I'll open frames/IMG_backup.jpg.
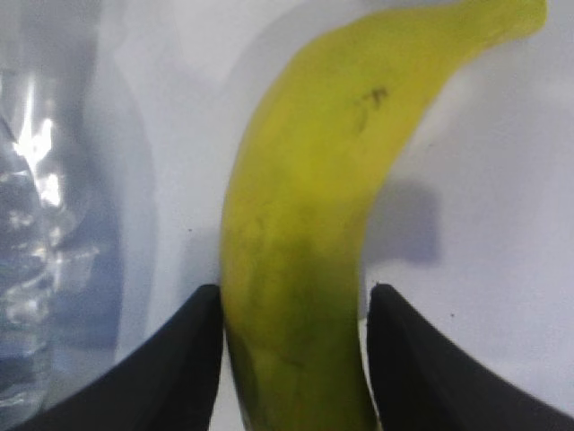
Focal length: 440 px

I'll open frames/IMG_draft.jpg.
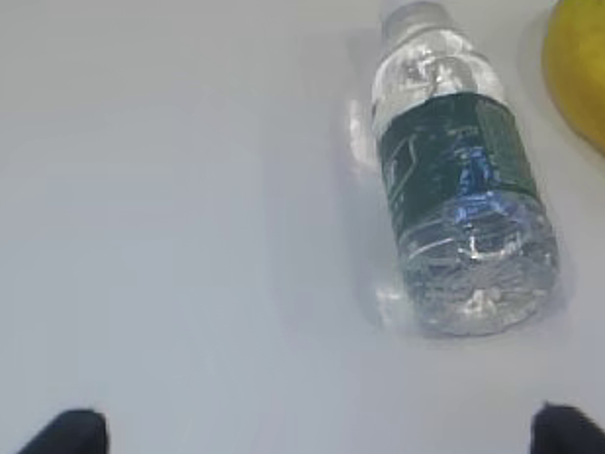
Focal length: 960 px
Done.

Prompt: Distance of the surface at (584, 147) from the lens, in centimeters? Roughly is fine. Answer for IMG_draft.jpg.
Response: 45

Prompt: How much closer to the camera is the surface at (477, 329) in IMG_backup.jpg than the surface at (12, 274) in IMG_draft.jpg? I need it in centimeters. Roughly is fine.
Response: 29

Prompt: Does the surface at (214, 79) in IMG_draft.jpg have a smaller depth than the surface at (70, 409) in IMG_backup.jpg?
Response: Nope

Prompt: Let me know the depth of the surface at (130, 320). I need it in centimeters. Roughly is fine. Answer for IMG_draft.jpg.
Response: 40

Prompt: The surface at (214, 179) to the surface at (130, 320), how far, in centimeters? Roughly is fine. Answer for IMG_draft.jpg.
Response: 8

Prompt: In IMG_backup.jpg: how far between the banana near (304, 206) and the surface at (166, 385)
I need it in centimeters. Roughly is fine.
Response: 4

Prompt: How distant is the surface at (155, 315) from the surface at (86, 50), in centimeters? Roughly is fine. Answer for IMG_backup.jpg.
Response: 8

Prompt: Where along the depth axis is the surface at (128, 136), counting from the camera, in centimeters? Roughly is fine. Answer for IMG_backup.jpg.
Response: 12

